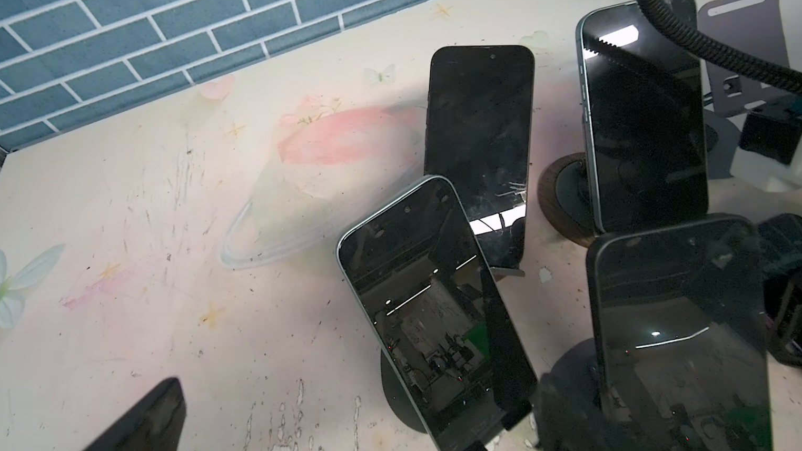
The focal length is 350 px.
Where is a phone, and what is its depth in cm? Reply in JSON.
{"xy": [409, 254], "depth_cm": 18.3}
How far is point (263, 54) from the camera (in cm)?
55.7
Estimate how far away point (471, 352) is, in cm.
19.7
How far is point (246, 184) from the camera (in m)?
0.400
